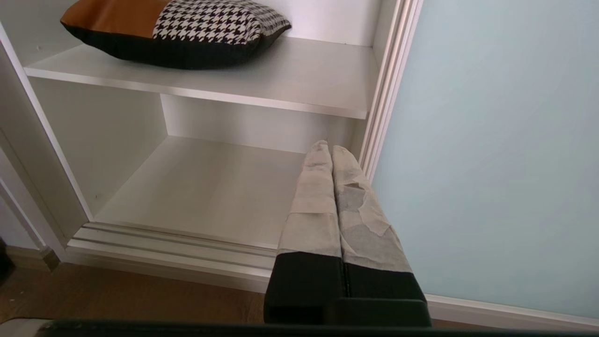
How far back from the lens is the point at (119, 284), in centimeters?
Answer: Approximately 82.0 cm
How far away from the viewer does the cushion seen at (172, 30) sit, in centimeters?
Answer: Approximately 60.1 cm
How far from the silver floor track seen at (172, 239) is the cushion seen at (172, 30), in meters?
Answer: Approximately 0.556 m
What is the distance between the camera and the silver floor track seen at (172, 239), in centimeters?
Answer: Approximately 86.1 cm
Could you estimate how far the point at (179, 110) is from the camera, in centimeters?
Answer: Approximately 117.8 cm
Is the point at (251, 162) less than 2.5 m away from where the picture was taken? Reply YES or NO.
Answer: YES
